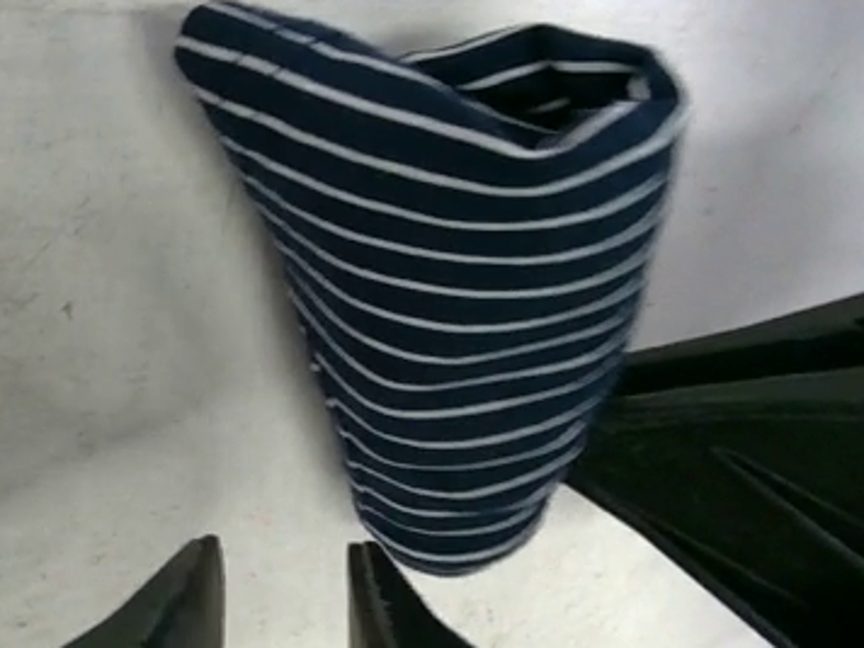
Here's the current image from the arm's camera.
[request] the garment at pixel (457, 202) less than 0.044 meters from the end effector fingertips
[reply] No
